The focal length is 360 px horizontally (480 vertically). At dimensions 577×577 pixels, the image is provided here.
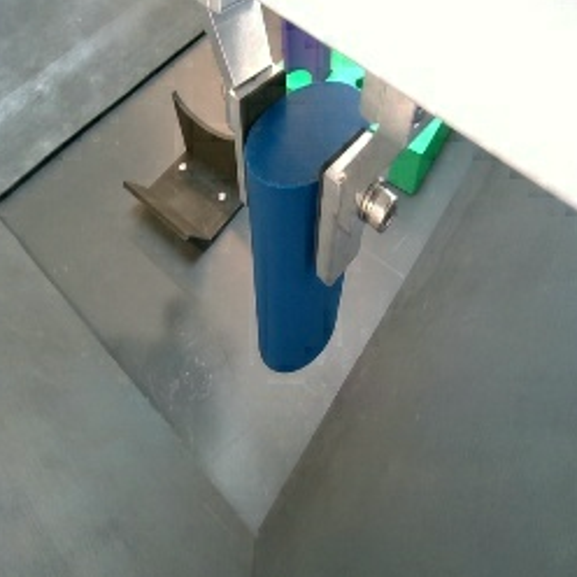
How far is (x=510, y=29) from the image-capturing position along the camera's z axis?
0.058 m

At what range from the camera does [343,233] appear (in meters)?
0.121

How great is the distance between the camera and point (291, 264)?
13.9 centimetres

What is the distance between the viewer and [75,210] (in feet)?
1.598

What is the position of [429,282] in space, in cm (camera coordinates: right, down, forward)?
(13.7, -0.4, 35.7)

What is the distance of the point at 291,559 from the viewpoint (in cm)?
24.9

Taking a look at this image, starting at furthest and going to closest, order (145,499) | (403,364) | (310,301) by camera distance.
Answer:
(403,364)
(145,499)
(310,301)

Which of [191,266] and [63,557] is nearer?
[63,557]

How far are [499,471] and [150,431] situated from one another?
0.881ft

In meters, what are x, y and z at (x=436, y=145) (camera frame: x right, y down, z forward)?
(0.186, -0.135, 0.460)

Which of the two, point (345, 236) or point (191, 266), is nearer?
point (345, 236)

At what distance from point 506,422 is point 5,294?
450 millimetres

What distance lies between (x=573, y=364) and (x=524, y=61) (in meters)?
0.193

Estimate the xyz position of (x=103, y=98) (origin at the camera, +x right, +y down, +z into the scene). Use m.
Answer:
(-0.298, -0.230, 0.574)

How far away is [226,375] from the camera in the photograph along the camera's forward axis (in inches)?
14.45

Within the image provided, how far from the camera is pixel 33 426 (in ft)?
0.891

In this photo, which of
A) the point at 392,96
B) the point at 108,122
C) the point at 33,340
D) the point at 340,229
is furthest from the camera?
the point at 108,122

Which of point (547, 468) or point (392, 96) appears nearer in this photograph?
point (392, 96)

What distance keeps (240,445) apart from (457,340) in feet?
0.651

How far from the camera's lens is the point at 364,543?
21.7cm

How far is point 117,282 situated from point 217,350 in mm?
148

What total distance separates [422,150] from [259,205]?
0.351 metres

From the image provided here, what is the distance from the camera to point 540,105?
0.192ft
